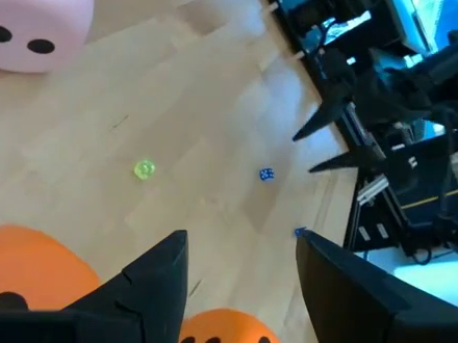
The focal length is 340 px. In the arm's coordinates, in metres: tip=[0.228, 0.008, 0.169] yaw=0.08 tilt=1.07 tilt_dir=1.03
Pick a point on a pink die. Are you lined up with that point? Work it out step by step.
Pink die: pixel (19, 32)
Going straight down, the gripper lands at: (88, 282)
Error right in the picture ≈ -0.057 m
Error up in the picture ≈ 0.168 m
Picture right, in the arm's axes = (cos(yaw), sin(yaw)) = (cos(0.08), sin(0.08)) = (0.997, 0.080)
Picture up, in the arm's axes = (-sin(yaw), cos(yaw)) = (-0.080, 0.997)
Move = error right × picture right + error up × picture up = -0.057 × (0.997, 0.080) + 0.168 × (-0.080, 0.997) = (-0.070, 0.163) m
Target = tip + move = (0.228, 0.008) + (-0.070, 0.163) = (0.158, 0.171) m
Length of the move = √((-0.070)² + 0.163²) = 0.177 m
Lined up (within 0.02 m)? 0.177 ≥ 0.02, so no
